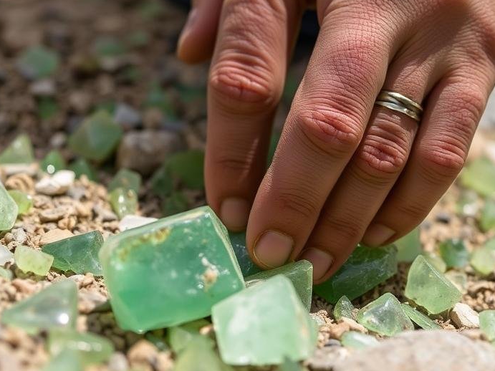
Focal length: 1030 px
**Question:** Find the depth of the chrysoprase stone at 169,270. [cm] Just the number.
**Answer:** 31.0

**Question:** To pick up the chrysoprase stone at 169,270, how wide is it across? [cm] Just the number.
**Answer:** 3.9

